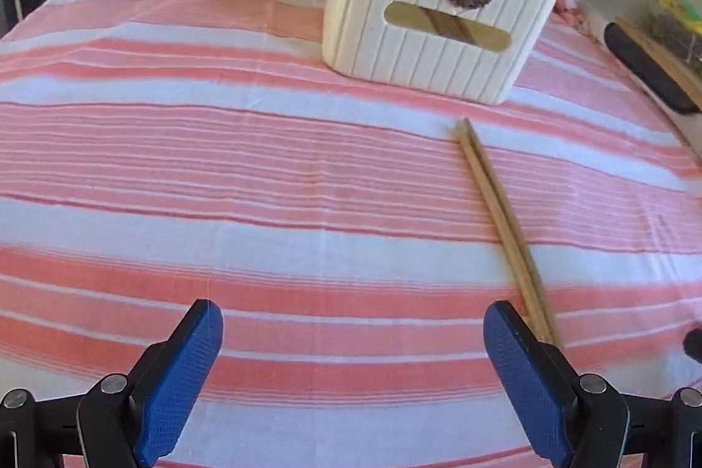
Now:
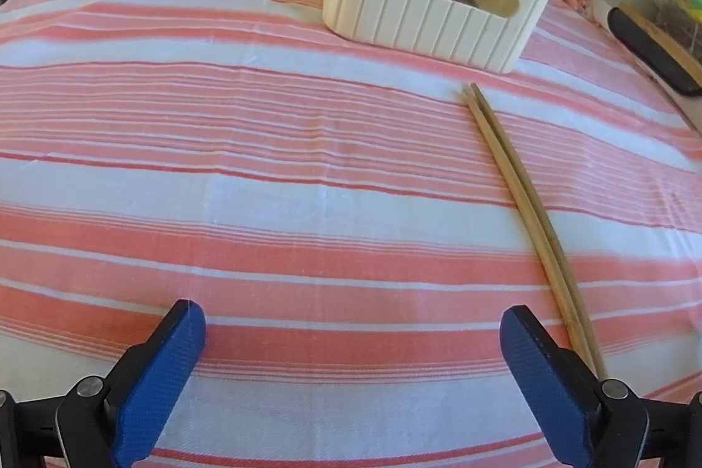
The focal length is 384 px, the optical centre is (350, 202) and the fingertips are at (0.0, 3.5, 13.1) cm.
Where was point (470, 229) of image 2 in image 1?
[456, 267]
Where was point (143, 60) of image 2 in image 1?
[151, 102]
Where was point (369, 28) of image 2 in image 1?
[366, 66]
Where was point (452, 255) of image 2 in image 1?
[438, 292]
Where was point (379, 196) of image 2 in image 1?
[373, 239]
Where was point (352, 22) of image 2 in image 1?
[350, 60]
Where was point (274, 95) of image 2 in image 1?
[276, 139]
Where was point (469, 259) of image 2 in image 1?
[454, 295]
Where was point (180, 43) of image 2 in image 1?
[186, 84]
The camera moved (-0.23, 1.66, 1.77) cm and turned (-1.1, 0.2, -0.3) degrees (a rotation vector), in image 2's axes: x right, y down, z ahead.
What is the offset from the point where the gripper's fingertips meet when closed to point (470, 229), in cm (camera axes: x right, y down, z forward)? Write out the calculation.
Match in image 1: (456, 267)
Lens distortion: small
With the camera's turn undone = (456, 267) rotated by (1.1, -0.2, 0.3) degrees = (454, 260)
Shift in y = 260 - 229 = 31 px
Pixels from centre = 260 - 202 = 58 px
Depth = (focal length * move down - pixels from centre * move ahead) / shift = (384 * 1.66 - 58 * 1.77) / 31 = (637.44 - 102.66) / 31 = 534.78 / 31 = 17.3 cm
Right of the camera: about 5.6 cm
Down from the camera: about 1.2 cm
Offset = (right, down, depth) - fingertips = (5.6, 1.2, 17.3) - (0.0, 3.5, 13.1) = (5.6, -2.3, 4.2) cm
Between the fingers? no
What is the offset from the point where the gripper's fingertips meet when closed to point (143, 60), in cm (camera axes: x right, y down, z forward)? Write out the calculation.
Match in image 1: (151, 102)
Lens distortion: too large to triangulate
Depth by eye: about 19.1 cm
Right of the camera: about -12.2 cm
Down from the camera: about -8.4 cm
Offset = (right, down, depth) - fingertips = (-12.2, -8.4, 19.1) - (0.0, 3.5, 13.1) = (-12.2, -11.9, 6.0) cm
Between the fingers? no
